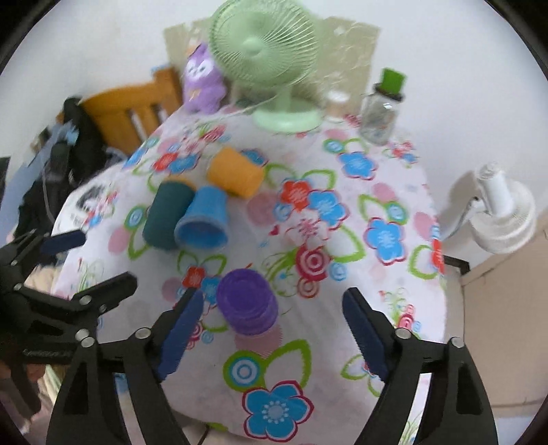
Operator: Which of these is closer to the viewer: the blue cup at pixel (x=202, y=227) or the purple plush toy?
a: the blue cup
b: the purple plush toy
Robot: a
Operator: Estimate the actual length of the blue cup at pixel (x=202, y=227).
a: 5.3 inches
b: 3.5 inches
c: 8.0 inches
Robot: b
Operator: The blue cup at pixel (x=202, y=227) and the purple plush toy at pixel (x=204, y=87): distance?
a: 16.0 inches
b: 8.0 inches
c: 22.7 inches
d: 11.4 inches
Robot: a
